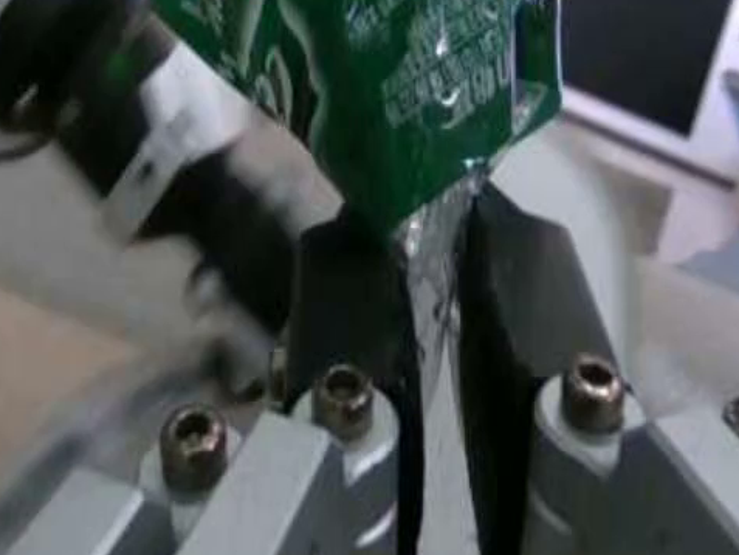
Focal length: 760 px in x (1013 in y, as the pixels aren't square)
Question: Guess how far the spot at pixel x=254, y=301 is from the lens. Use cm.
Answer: Its depth is about 22.3 centimetres.

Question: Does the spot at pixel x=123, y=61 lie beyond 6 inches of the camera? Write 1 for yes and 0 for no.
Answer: 1

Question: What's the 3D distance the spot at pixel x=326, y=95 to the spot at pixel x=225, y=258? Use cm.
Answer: approx 11.9 centimetres

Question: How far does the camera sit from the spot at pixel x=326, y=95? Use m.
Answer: 0.112 metres.

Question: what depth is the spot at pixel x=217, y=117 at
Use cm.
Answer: 22.5 centimetres from the camera.

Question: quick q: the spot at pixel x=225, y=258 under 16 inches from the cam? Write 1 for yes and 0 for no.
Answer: 1

